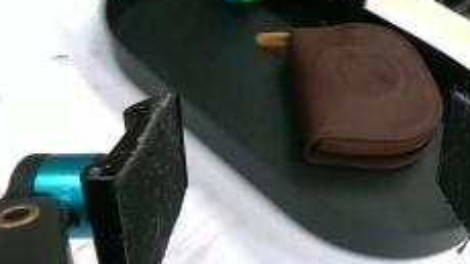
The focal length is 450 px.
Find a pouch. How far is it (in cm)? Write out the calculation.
Location: (364, 95)
Edge pixels: (298, 104), (438, 88)
Size in pixels = √((438 - 298)² + (104 - 88)²) = 141 px
Actual size ≈ 8.6 cm
Depth = focal length · actual size / size in pixels = 450 · 8.6 / 141 = 27.4 cm
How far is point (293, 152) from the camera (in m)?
0.266
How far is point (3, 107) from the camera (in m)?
0.271
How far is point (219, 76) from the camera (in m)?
0.304
